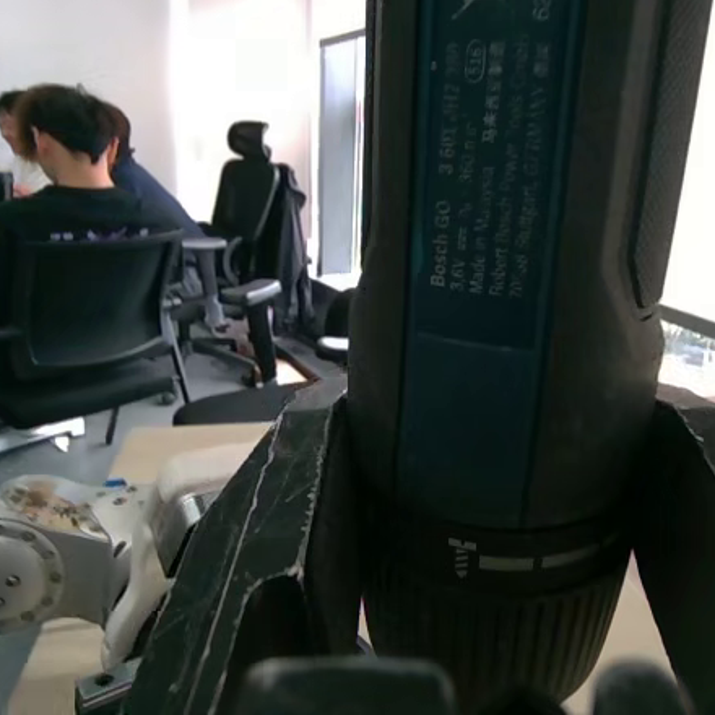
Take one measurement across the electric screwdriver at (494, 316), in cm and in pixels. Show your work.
Physical size ~ 3.3 cm
Edges: (353, 310), (658, 324)
Apparent size = sqrt((658 - 353)**2 + (324 - 310)**2) = 305 px
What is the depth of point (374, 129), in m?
0.07
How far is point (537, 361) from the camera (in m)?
0.06
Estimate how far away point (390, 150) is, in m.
0.06
